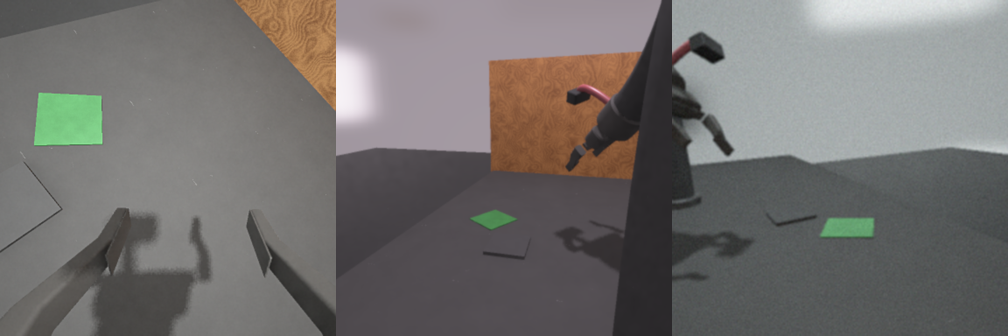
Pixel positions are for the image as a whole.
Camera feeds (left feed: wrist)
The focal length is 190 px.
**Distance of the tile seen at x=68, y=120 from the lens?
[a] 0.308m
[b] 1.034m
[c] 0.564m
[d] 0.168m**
a

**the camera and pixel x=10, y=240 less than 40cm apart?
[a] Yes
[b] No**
a

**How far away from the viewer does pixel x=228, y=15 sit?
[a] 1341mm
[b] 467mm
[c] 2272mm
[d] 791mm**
b

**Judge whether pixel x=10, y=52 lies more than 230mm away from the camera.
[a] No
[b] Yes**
b

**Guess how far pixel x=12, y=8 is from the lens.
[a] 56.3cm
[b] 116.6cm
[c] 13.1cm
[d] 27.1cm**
b

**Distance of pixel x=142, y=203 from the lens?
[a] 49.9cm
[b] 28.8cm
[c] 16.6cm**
b

